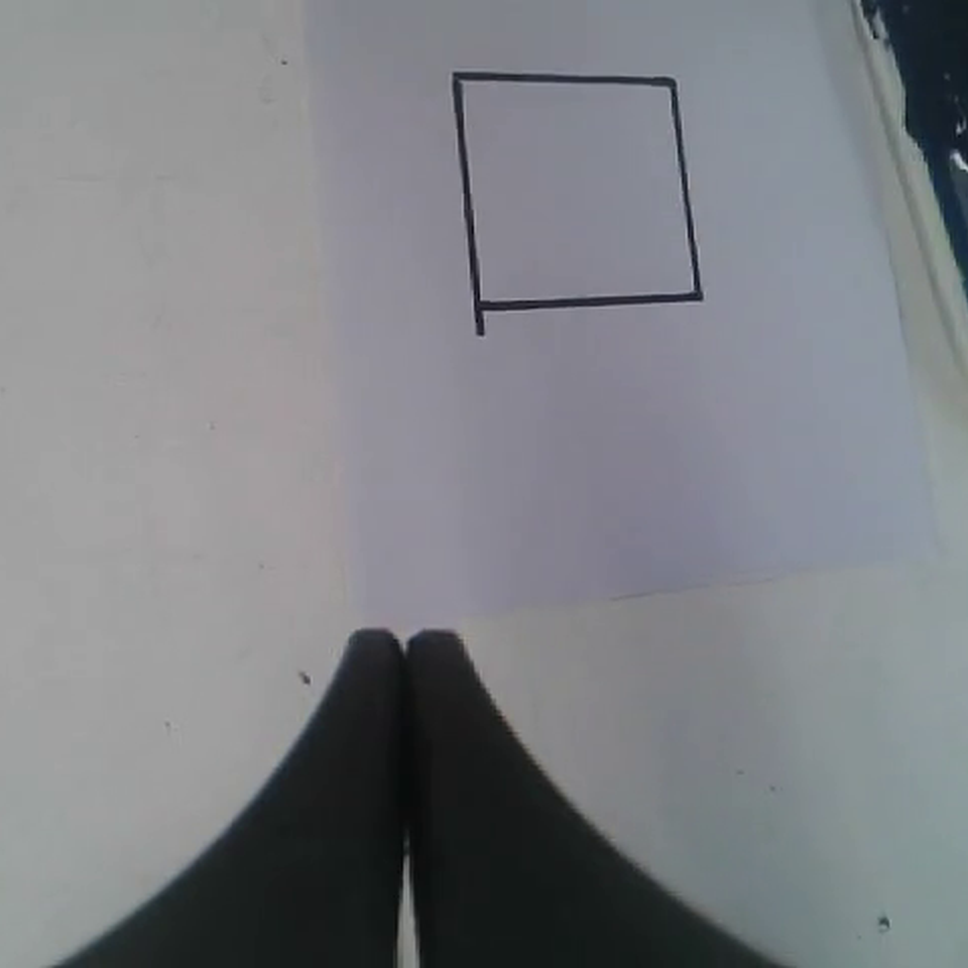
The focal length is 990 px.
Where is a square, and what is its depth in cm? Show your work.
Position in the image: (577, 194)
Edges: (563, 78), (588, 305)
Apparent size = sqrt((588 - 563)^2 + (305 - 78)^2) = 228 px
Real size ≈ 8.0 cm
Depth = focal length * real size / apparent size = 990 * 8.0 / 228 = 34.7 cm
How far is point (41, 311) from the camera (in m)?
0.290
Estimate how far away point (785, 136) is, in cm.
35.3
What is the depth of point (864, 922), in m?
0.307
